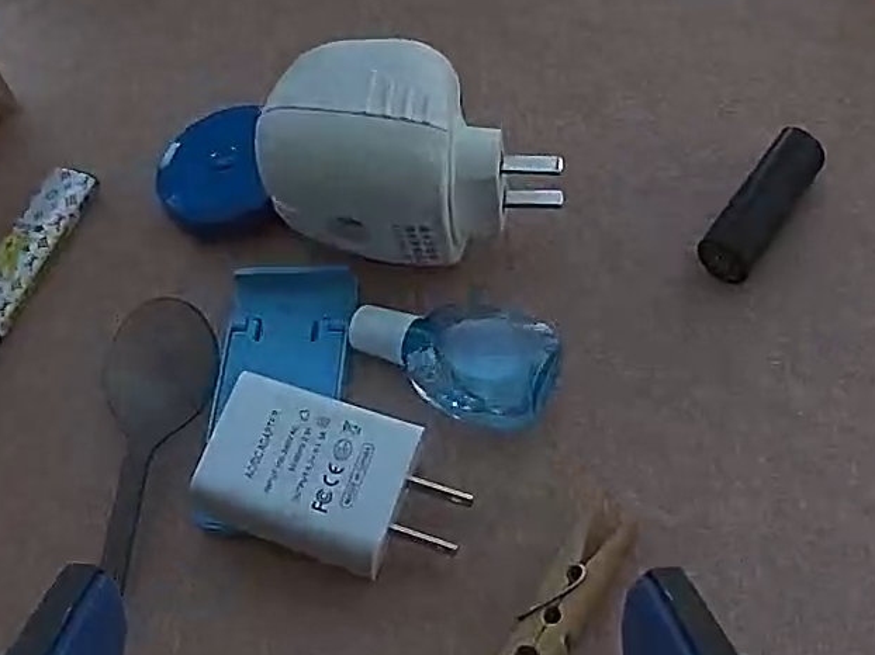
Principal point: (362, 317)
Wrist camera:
What is the position of the blue round lid expressed in the camera frame? Axes: x right, y down, z forward. Answer in centimetres.
=> (-5.2, -5.5, 26.8)
Suppose the camera sits at the origin with axes x right, y down, z forward. Where, in centimetres, is the white plug adapter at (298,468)?
=> (-1.6, 2.6, 19.4)
I need the 3D location of the bottle in the camera's coordinate frame (x right, y down, z forward). What is it in centimetres?
=> (2.9, 0.4, 21.2)
